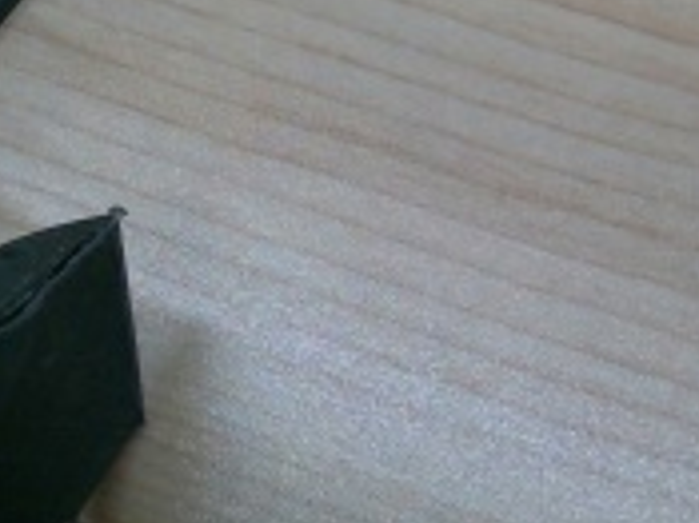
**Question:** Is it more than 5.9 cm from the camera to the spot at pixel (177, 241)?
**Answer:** yes

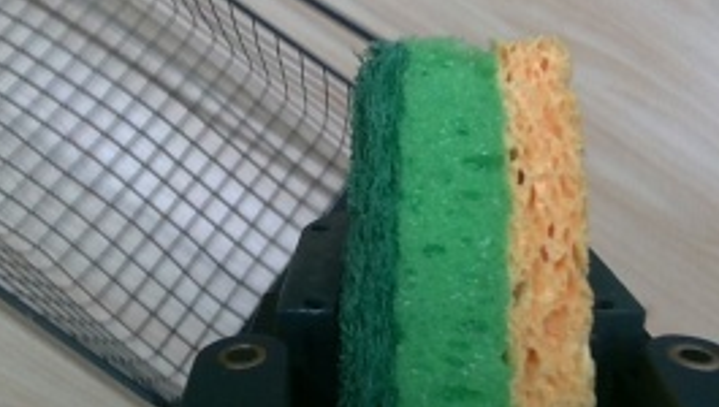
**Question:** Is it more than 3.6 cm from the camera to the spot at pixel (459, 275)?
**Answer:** yes

